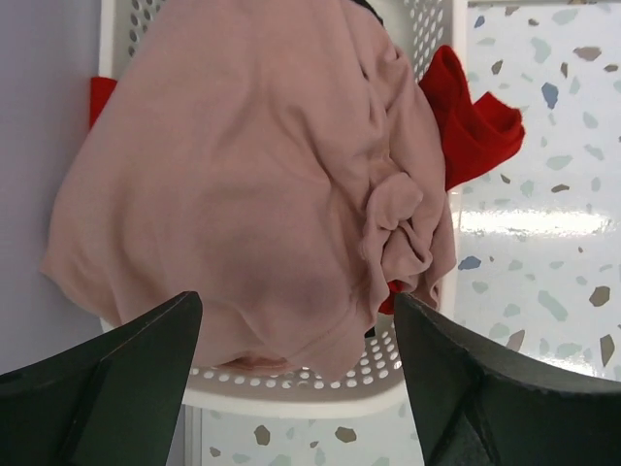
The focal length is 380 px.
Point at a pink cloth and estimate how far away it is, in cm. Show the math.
Location: (257, 169)
Edges: (110, 102), (448, 271)
Size in pixels = sqrt((448 - 110)^2 + (271 - 102)^2) = 378 px
Real size: about 21.1 cm
Depth = focal length * real size / size in pixels = 380 * 21.1 / 378 = 21.2 cm
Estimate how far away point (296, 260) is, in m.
0.203
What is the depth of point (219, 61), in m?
0.192
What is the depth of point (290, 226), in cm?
20.2
